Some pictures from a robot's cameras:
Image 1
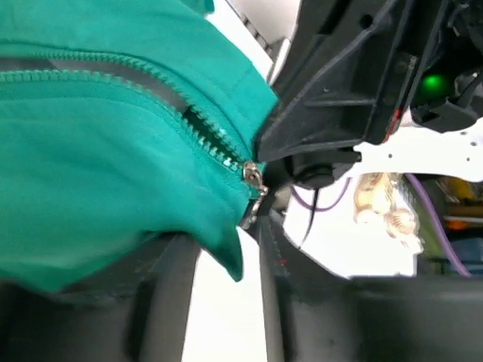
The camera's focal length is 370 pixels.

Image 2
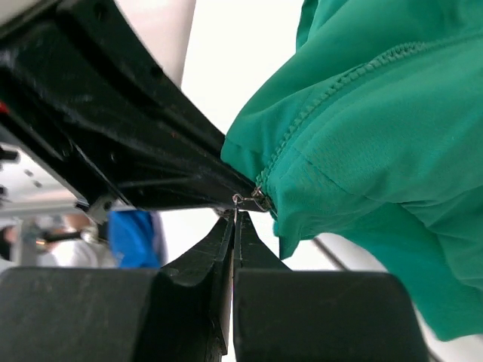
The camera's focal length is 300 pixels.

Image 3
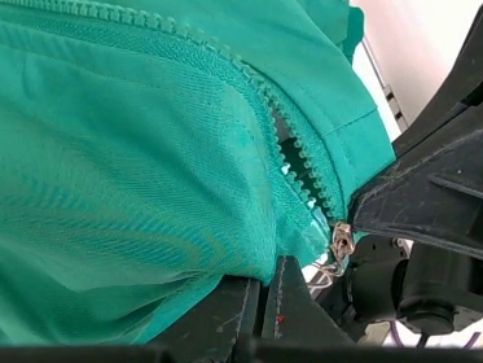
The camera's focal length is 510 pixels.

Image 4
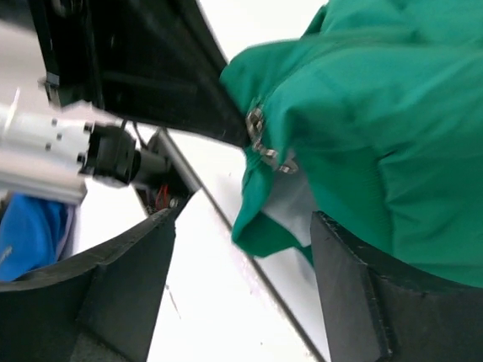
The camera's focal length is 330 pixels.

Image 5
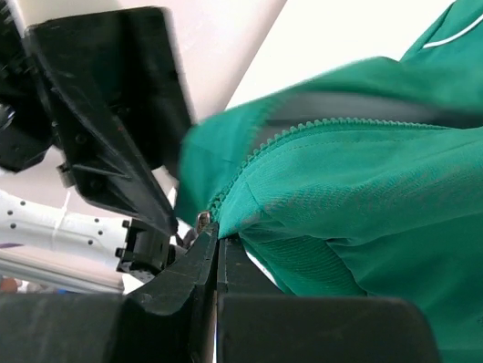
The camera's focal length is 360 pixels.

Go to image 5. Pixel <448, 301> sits 170 millimetres from the camera.
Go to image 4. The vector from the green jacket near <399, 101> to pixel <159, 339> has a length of 490 millimetres.
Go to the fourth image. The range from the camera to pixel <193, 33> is 162 millimetres.
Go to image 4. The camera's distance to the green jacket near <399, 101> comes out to 127 millimetres.
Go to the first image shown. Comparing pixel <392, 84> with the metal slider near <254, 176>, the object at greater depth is pixel <392, 84>.
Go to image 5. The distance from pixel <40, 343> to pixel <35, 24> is 188 millimetres.
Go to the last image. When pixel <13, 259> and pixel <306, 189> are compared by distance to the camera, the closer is pixel <306, 189>.
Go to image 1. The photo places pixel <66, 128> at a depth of 133 millimetres.
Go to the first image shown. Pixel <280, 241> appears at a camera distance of 112 millimetres.
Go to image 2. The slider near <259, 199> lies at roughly 144 millimetres from the camera.
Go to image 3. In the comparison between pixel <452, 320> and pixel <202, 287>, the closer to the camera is pixel <202, 287>.
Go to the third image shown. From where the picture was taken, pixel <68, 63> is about 149 millimetres away.
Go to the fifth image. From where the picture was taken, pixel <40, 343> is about 30 millimetres away.
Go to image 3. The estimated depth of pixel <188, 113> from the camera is 134 millimetres.
